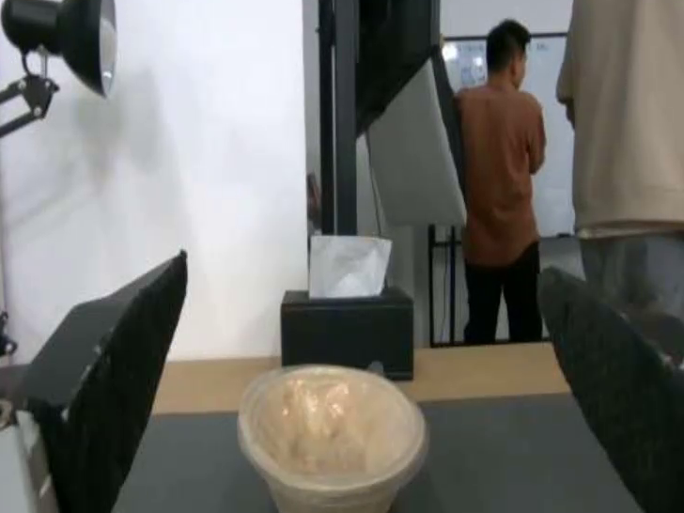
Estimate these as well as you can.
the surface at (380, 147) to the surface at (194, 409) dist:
1.63 metres
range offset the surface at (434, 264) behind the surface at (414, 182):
1.05 metres
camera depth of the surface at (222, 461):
0.46 metres
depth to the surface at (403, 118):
1.92 metres
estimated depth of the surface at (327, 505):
0.29 metres
